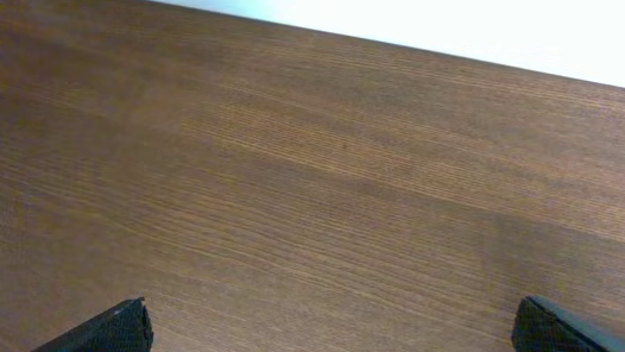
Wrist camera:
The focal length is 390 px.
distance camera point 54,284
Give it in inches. 14.9 inches.
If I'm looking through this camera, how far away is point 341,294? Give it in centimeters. 33.6 centimeters.
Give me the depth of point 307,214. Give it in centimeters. 36.2 centimeters.
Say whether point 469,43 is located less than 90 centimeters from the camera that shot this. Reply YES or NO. YES.
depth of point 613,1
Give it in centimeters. 27.9 centimeters.
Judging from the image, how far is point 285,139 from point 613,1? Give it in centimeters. 29.4 centimeters.
